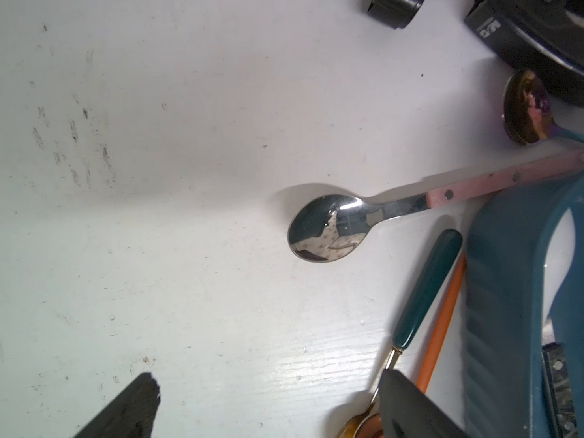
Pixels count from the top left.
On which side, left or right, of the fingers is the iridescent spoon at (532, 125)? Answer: Right
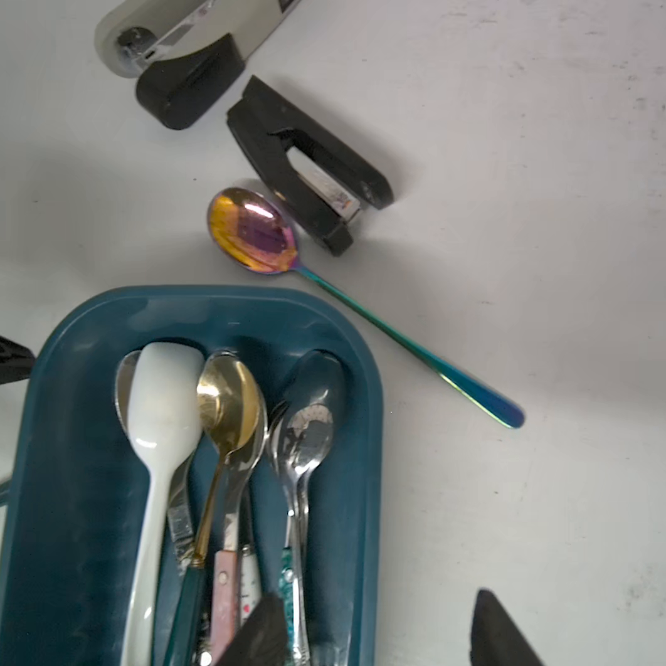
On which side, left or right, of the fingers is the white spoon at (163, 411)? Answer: Left
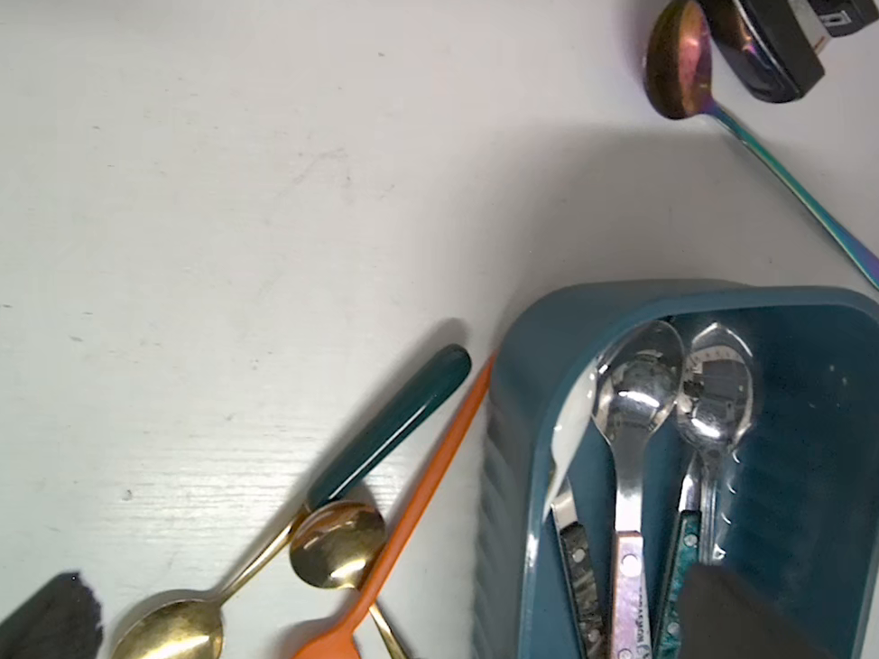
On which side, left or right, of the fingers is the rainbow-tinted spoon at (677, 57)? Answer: Right
